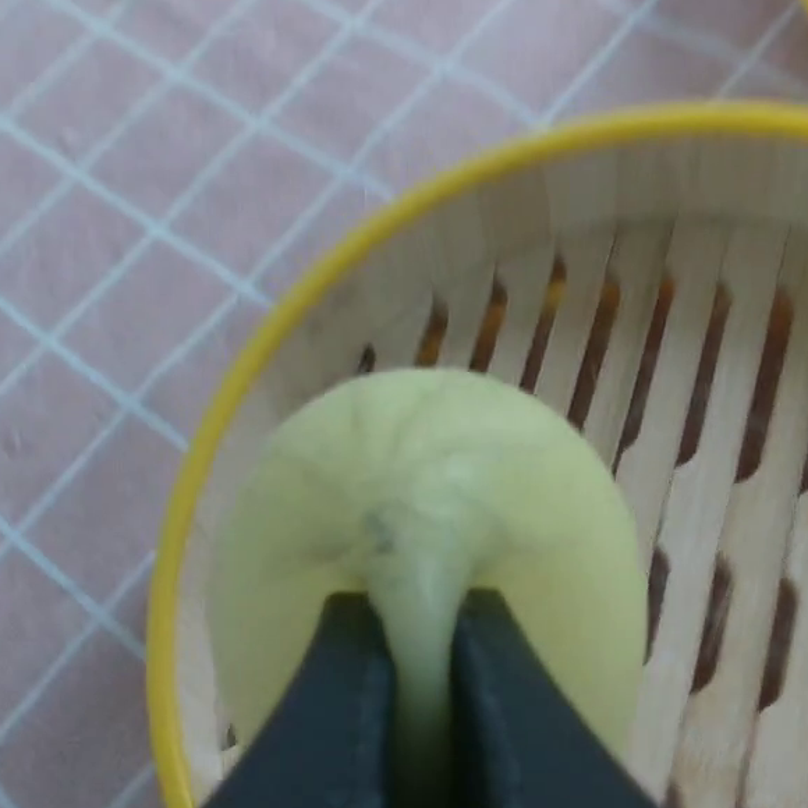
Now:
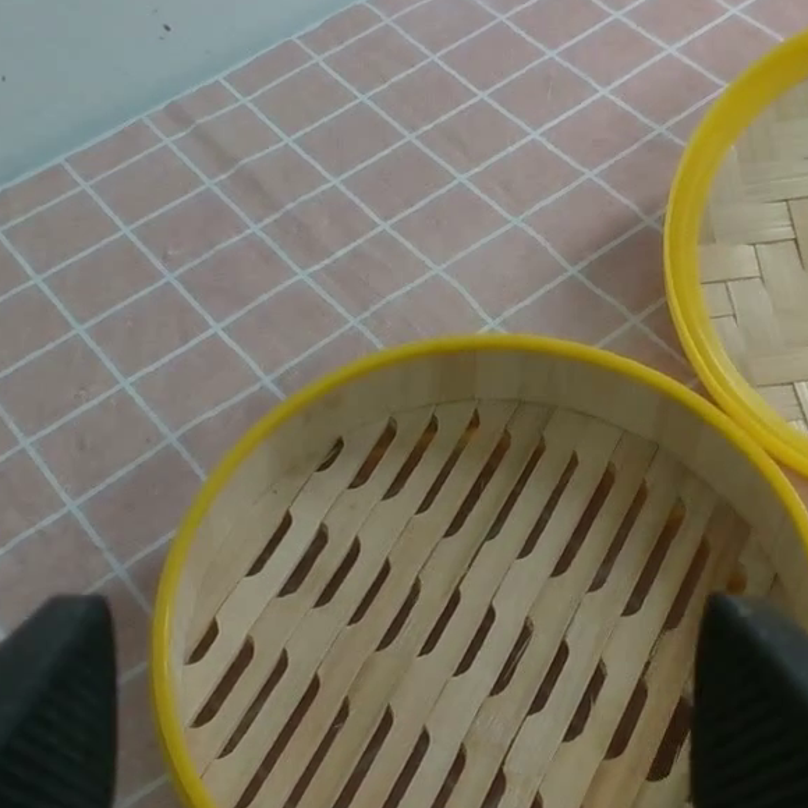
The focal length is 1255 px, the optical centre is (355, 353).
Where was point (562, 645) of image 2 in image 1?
[783, 587]
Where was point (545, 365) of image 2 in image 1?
[647, 160]
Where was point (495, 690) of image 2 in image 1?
[698, 682]
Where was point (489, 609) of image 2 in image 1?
[657, 555]
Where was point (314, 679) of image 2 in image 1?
hidden
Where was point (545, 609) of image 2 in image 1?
[743, 536]
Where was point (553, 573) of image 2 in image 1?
[739, 476]
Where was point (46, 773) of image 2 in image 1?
on the gripper
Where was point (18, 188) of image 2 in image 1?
out of view
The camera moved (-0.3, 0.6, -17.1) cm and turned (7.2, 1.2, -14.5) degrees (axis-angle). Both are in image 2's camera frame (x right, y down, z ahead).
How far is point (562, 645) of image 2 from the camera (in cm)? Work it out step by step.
Match in image 1: (783, 587)
Lens distortion: small
Without the rotation = (783, 587) rotated by (-7.2, -1.2, 14.5) degrees = (675, 852)
Parallax in y = 852 - 645 = 207 px
Pixels from centre = 852 - 353 = 499 px
Depth = (focal length × move down - pixels from centre × move ahead) / parallax = (1255 × 0.6 - 499 × (-17.1)) / 207 = (753 - (-8532.9)) / 207 = 9285.9 / 207 = 44.9 cm
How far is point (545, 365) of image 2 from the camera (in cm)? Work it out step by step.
Match in image 1: (647, 160)
Lens distortion: small
Without the rotation = (647, 160) rotated by (-7.2, -1.2, 14.5) degrees = (636, 393)
Parallax in x = 636 - 545 = 91 px
Pixels from centre = 636 - 355 = 281 px
Depth = (focal length × move right - pixels from centre × move ahead) / parallax = (1255 × (-0.3) - 281 × (-17.1)) / 91 = (-376.5 - (-4805.1)) / 91 = 4428.6 / 91 = 48.7 cm
